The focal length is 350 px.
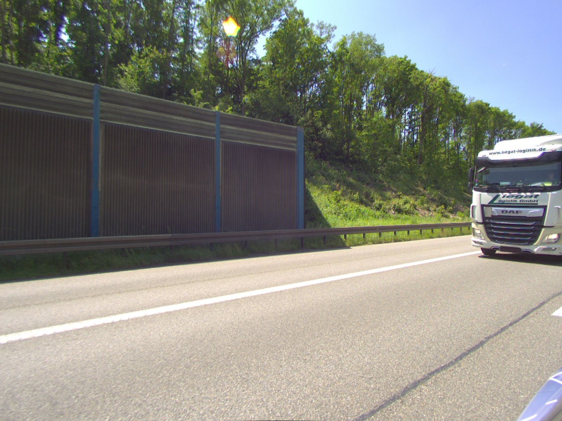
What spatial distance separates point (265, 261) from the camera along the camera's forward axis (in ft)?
32.4

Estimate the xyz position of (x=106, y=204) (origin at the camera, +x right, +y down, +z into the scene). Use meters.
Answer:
(-5.05, -0.18, 10.09)

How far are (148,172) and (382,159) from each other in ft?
176

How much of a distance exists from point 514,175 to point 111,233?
44.4 ft

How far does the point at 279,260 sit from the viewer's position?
10024 mm

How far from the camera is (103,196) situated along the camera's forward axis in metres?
10.1

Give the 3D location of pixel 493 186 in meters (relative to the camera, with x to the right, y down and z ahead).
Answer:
(6.73, -0.74, 11.04)

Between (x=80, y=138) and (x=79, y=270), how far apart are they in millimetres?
3726

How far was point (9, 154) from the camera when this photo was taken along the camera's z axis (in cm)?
867

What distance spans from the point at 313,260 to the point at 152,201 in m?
5.33

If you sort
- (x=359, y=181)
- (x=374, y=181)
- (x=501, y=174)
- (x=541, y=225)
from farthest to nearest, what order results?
1. (x=374, y=181)
2. (x=359, y=181)
3. (x=501, y=174)
4. (x=541, y=225)

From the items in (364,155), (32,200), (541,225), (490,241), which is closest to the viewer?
(32,200)

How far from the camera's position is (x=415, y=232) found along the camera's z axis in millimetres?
19295

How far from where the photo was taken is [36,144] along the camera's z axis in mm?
9017

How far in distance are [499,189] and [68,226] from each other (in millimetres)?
12679

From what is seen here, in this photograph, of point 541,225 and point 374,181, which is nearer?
point 541,225

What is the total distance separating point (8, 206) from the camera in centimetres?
866

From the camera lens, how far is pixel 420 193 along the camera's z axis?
50.4 meters

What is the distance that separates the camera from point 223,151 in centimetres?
1265

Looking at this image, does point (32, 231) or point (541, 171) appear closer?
point (32, 231)

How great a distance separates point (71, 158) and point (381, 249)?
406 inches

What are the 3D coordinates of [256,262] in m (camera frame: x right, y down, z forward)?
(-0.68, 1.38, 9.66)

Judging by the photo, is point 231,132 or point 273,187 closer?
point 231,132
